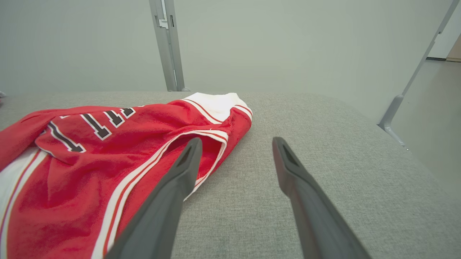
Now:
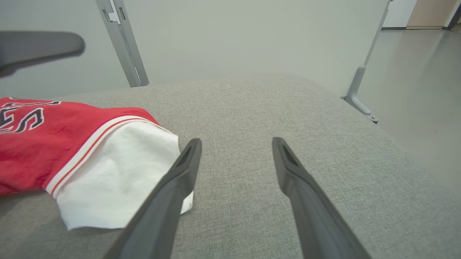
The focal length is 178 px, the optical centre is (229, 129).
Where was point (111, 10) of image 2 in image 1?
[162, 17]
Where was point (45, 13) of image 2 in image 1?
[103, 12]
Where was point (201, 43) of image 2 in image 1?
[239, 55]
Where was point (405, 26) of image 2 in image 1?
[445, 58]
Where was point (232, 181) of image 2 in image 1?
[277, 202]
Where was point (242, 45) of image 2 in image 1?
[279, 62]
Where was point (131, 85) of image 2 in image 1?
[168, 88]
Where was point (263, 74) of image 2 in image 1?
[301, 94]
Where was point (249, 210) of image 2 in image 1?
[296, 237]
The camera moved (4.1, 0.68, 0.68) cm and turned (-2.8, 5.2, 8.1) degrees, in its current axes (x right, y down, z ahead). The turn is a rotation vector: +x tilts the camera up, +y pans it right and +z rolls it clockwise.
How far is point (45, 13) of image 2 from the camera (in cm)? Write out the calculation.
In image 1: (103, 12)
Lens distortion: too large to triangulate
Depth by eye ≈ 50.3 cm
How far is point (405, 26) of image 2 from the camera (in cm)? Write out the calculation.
In image 1: (445, 58)
Lens distortion: too large to triangulate
Depth by eye ≈ 291.9 cm
